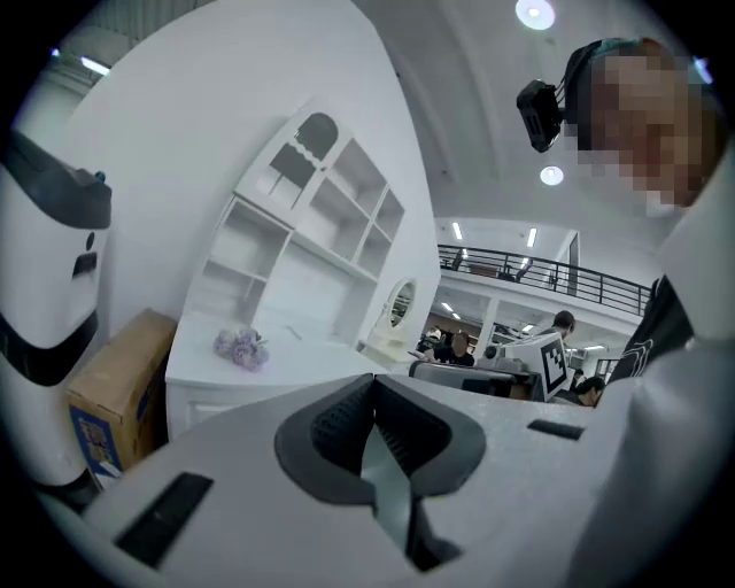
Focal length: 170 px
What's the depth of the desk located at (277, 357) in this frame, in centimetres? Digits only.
58.8
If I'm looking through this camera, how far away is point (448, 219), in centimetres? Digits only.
532.2
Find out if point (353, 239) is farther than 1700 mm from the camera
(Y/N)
N
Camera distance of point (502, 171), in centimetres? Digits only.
319.7
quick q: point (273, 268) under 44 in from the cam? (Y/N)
Y
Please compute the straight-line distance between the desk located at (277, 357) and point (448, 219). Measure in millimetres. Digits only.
6222
